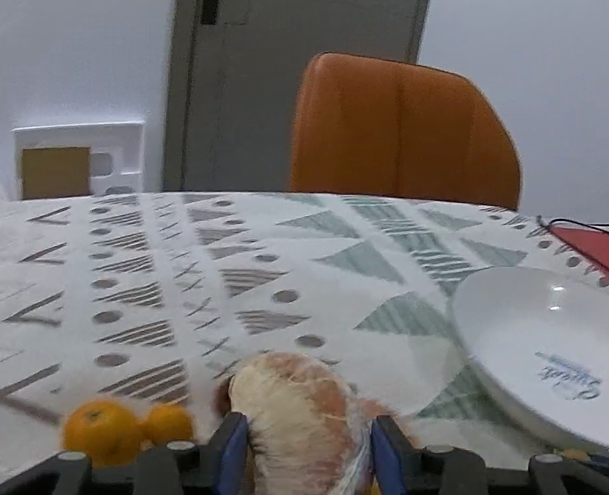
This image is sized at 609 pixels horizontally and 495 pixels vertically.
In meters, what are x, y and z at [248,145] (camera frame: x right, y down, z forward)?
(-0.197, -0.366, 1.740)

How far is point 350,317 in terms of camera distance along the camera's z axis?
1.121ft

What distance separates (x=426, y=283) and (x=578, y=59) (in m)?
1.000

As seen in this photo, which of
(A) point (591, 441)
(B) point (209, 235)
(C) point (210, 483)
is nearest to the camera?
(C) point (210, 483)

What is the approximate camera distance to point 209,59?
61.71 inches

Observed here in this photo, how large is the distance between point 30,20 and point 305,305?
1533mm

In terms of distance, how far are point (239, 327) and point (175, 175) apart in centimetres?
148.3

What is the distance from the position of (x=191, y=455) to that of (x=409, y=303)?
11.39 inches

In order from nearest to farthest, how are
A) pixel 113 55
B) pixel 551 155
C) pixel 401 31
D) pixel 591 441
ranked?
pixel 591 441 → pixel 551 155 → pixel 113 55 → pixel 401 31

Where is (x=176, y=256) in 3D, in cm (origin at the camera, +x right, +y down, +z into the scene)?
(-10.0, 0.6, 38.3)

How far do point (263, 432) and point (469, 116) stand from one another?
33.97 inches

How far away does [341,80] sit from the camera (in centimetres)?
77.5

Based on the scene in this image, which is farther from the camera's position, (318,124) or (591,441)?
(318,124)

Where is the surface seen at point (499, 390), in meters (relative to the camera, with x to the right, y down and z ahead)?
(0.105, 0.074, 0.244)

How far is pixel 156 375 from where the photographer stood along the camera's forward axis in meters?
0.258

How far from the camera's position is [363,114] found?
80.3 centimetres

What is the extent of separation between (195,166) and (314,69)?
40.67 inches

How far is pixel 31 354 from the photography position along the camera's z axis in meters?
0.257

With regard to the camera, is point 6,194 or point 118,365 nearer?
point 118,365

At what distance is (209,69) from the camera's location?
1.581 meters

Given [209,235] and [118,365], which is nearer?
[118,365]

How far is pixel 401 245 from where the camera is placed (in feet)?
1.507

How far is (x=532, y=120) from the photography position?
122.6 cm
